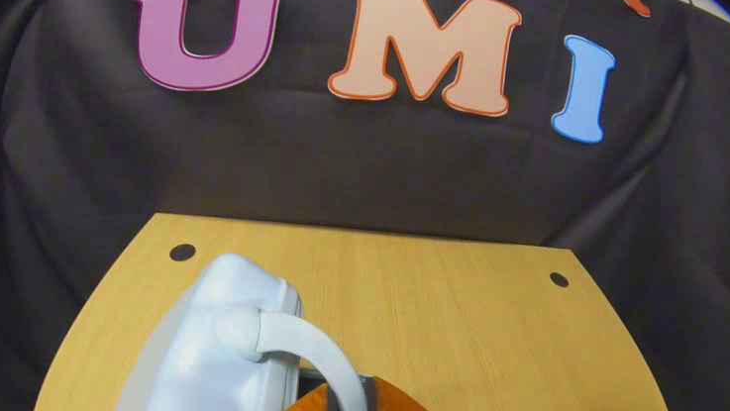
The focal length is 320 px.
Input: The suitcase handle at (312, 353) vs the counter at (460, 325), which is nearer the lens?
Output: The suitcase handle.
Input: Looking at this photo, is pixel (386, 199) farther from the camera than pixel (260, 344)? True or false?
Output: True.
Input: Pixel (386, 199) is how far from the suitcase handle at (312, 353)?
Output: 54.6 cm.
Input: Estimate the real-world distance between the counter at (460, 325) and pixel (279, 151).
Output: 48.0 cm.
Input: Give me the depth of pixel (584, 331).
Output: 49.0 cm.
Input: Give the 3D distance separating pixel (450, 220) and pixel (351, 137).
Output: 30.6 cm.
